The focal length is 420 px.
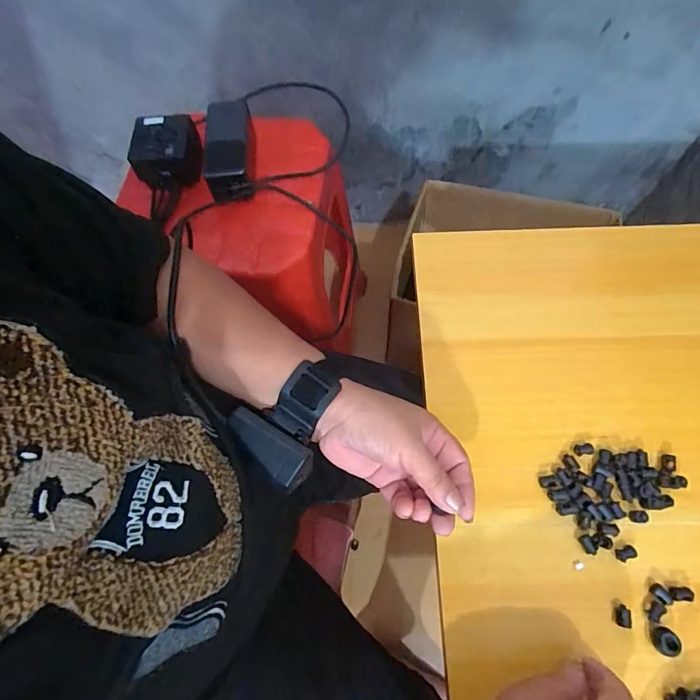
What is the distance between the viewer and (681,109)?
789 mm

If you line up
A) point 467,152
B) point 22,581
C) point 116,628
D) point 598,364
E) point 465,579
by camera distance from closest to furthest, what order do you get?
point 22,581
point 116,628
point 465,579
point 598,364
point 467,152

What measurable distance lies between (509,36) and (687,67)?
33.2 centimetres

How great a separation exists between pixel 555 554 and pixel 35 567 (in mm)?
342

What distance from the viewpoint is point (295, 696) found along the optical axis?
350 millimetres

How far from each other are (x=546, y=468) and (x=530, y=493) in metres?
0.03

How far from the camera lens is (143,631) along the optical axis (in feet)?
0.74

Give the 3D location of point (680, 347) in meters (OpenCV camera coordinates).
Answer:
(0.313, -0.002, 0.394)

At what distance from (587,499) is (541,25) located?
29.91 inches

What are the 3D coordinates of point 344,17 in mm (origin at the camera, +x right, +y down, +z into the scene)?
(-9, -565, 706)

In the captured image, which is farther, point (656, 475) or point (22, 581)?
point (656, 475)

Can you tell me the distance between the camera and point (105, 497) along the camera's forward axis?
216 millimetres

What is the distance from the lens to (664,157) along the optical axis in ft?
2.77

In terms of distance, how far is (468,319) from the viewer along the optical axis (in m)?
0.41

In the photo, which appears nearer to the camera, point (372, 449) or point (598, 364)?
point (372, 449)

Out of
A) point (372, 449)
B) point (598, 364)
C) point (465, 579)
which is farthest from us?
point (598, 364)

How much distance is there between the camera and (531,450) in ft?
1.19

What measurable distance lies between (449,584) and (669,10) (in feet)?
3.04

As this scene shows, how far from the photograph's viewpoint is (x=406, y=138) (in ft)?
2.87

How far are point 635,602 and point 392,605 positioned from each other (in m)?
0.52

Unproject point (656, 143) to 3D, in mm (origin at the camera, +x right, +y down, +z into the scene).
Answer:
(616, -415, 834)

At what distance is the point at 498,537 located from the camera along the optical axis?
0.34m

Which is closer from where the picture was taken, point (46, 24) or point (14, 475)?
point (14, 475)
